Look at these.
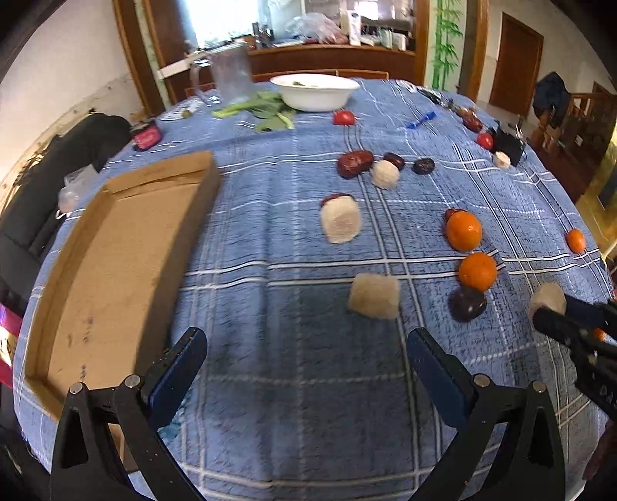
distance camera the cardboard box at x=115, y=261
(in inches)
7.8 inches

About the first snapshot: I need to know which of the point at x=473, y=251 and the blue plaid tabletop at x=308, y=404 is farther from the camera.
The point at x=473, y=251

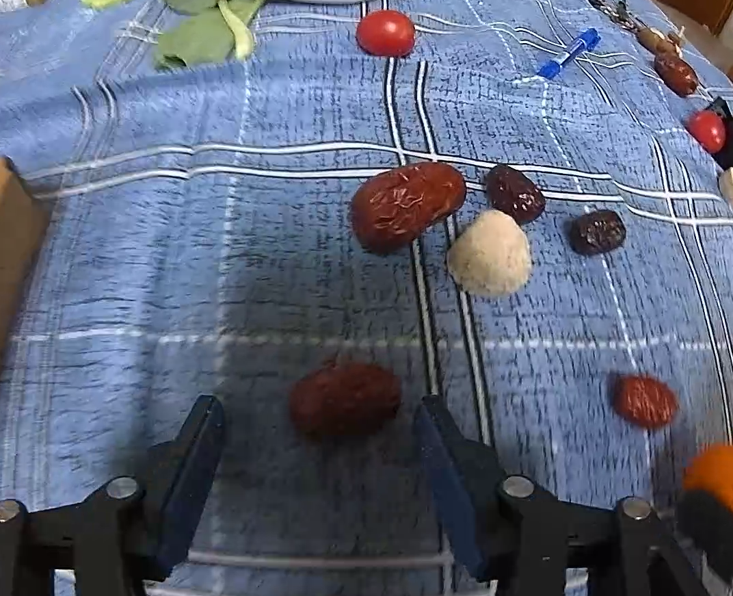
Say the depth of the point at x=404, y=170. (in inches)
5.6 inches

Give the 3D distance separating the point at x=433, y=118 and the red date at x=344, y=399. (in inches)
5.6 inches

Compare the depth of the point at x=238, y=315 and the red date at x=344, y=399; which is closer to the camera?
The red date at x=344, y=399

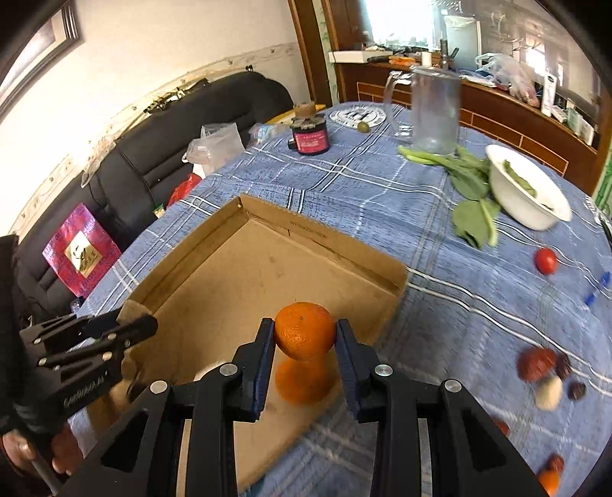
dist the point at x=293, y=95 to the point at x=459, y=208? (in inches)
55.0 inches

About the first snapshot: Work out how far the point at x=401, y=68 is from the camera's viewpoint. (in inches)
25.6 inches

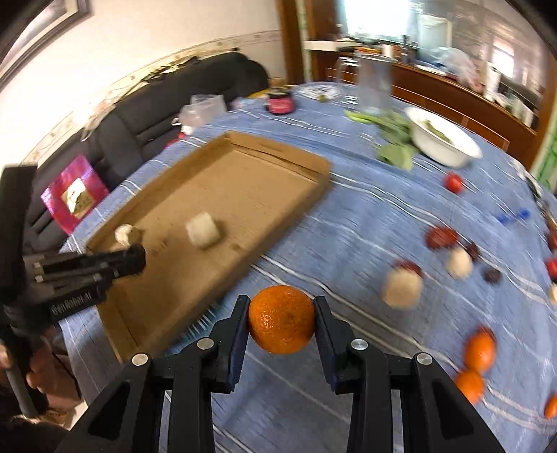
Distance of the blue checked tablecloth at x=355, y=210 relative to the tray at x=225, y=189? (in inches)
6.9 inches

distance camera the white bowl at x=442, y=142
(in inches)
10.0 inches

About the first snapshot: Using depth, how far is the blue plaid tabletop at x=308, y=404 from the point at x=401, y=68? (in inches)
41.5 inches

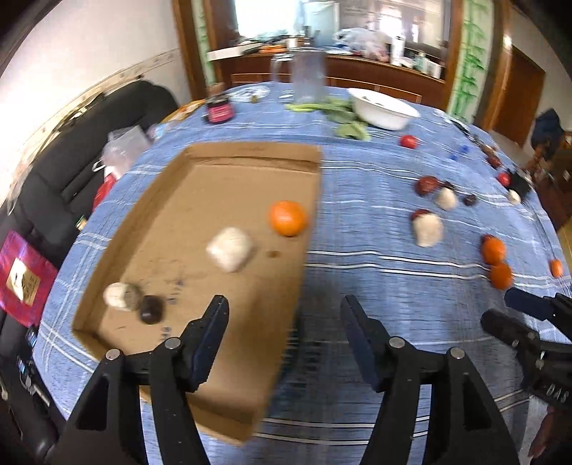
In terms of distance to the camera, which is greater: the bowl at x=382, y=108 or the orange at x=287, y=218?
The bowl

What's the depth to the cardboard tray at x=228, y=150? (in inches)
11.3 inches

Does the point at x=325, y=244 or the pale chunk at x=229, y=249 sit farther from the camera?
The point at x=325, y=244

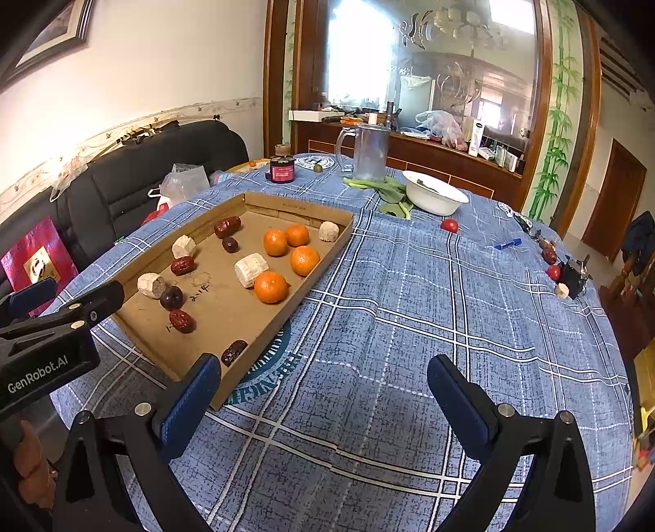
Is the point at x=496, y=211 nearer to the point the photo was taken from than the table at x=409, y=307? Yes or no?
No

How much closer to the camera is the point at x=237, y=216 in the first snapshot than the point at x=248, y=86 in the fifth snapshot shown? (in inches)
13.5 inches

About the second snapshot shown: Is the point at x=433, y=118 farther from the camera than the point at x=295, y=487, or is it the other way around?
The point at x=433, y=118

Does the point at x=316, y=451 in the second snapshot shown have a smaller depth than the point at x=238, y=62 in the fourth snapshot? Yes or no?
Yes

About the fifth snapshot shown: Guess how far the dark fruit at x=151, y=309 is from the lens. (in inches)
6.4 inches

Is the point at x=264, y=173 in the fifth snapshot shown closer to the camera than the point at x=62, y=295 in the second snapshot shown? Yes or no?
No

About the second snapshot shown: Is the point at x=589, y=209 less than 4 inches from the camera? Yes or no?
No

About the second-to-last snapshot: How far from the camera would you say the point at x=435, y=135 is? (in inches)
14.5 inches

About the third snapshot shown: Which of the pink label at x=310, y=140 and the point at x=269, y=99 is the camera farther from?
The point at x=269, y=99

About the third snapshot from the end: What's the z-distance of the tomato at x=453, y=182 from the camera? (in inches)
9.6 inches

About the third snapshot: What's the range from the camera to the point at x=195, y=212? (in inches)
12.5 inches

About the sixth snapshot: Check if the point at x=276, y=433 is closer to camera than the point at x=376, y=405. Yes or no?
Yes

